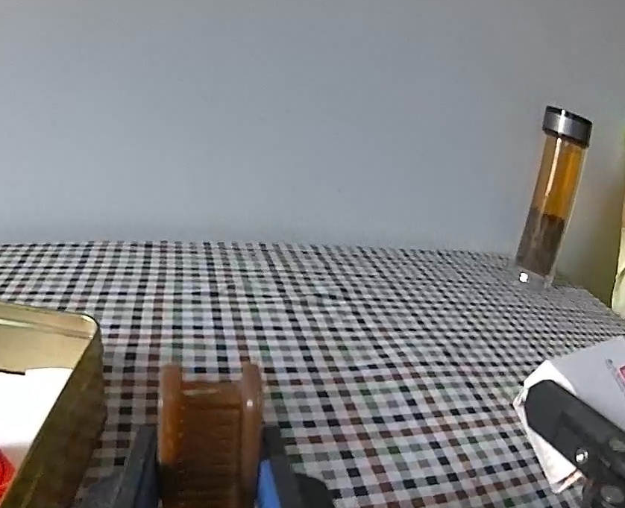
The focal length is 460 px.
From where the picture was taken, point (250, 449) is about 0.102 m away.
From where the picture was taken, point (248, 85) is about 0.405 m away.
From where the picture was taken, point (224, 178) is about 0.430 m away.
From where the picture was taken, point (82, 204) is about 0.391 m away.
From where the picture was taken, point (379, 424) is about 0.238 m away.
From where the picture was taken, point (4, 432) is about 0.162 m away.
